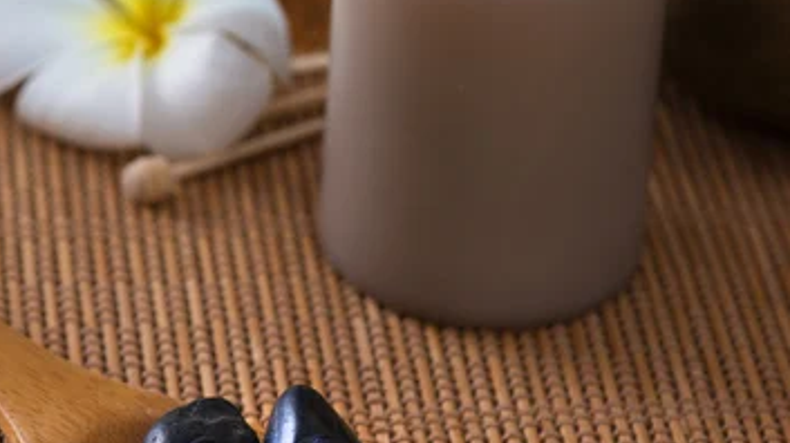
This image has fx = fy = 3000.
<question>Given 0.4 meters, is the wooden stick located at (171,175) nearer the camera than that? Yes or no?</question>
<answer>No.</answer>
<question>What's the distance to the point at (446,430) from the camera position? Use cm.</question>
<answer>56.5 centimeters.</answer>
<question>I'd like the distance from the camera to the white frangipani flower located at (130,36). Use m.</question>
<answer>0.649 meters.</answer>
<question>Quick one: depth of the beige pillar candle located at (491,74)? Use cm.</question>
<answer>56.0 centimeters.</answer>
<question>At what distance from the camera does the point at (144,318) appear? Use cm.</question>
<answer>59.0 centimeters.</answer>
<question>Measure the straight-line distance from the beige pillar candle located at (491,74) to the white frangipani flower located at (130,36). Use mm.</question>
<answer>116 millimeters.</answer>
